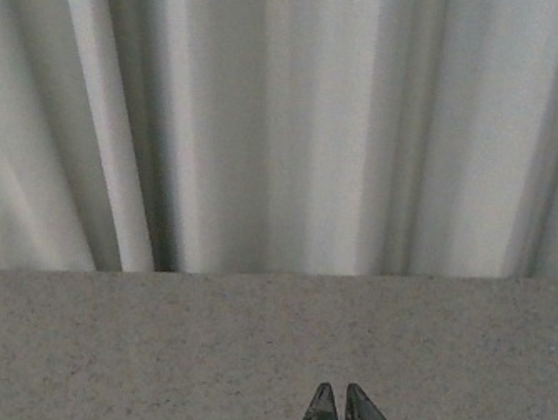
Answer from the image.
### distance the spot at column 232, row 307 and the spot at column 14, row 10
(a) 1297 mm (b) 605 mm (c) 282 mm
c

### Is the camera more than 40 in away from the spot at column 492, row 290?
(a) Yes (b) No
b

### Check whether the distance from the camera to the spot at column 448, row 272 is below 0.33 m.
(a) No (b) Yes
a

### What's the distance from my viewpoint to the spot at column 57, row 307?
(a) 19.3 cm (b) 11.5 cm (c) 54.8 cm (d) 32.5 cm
c

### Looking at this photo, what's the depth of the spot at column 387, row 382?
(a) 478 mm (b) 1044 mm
a

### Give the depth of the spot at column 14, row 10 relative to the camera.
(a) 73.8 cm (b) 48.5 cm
b

